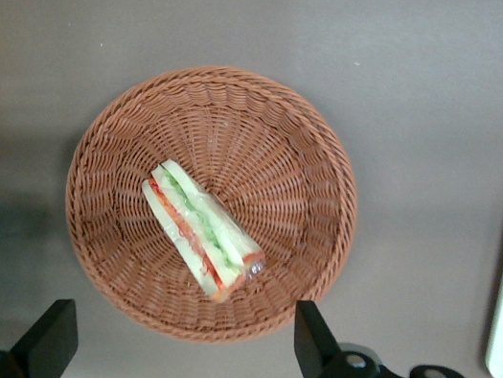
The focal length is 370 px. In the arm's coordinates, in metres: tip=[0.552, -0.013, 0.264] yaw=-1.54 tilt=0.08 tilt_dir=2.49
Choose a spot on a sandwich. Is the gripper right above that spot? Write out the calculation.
Sandwich: pixel (223, 257)
Going straight down, the gripper lands at: (215, 183)
Error right in the picture ≈ 0.012 m
Error up in the picture ≈ -0.044 m
Picture right, in the arm's axes = (cos(yaw), sin(yaw)) = (cos(-1.54), sin(-1.54)) = (0.031, -1.000)
Picture up, in the arm's axes = (-sin(yaw), cos(yaw)) = (1.000, 0.031)
Move = error right · picture right + error up · picture up = 0.012 · (0.031, -1.000) + (-0.044) · (1.000, 0.031) = (-0.044, -0.013) m
New position = tip + move = (0.552, -0.013) + (-0.044, -0.013) = (0.508, -0.026) m
Distance to move = √((-0.044)² + (-0.013)²) = 0.046 m
Lined up (within 0.02 m)? 0.046 ≥ 0.02, so no
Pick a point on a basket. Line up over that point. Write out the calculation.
Basket: pixel (248, 137)
Going straight down, the gripper lands at: (215, 183)
Error right in the picture ≈ 0.035 m
Error up in the picture ≈ 0.048 m
Picture right, in the arm's axes = (cos(yaw), sin(yaw)) = (cos(-1.54), sin(-1.54)) = (0.031, -1.000)
Picture up, in the arm's axes = (-sin(yaw), cos(yaw)) = (1.000, 0.031)
Move = error right · picture right + error up · picture up = 0.035 · (0.031, -1.000) + 0.048 · (1.000, 0.031) = (0.049, -0.034) m
New position = tip + move = (0.552, -0.013) + (0.049, -0.034) = (0.601, -0.047) m
Distance to move = √(0.049² + (-0.034)²) = 0.060 m
Lined up to begin with (within 0.02 m)? 0.060 ≥ 0.02, so no
